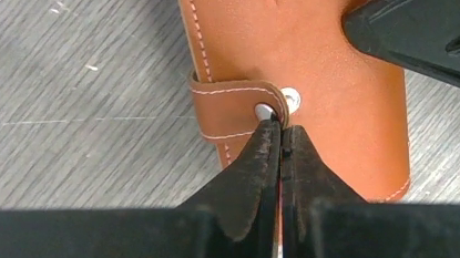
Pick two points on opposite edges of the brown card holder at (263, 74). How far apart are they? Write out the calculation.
True span ≈ 6.0 cm
Endpoints: (191, 85), (373, 58)
Span in the image = √((373 − 191)² + (85 − 58)²) = 184 px
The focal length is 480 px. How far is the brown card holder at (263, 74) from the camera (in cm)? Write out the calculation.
Depth = focal length × true span / span in the image = 480 × 6.0 / 184 = 15.7 cm
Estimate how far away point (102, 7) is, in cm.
15.9
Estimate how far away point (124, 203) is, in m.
0.18
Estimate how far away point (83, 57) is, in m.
0.16
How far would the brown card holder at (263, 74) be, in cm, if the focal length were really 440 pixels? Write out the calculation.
Depth = focal length × true span / span in the image = 440 × 6.0 / 184 = 14.3 cm
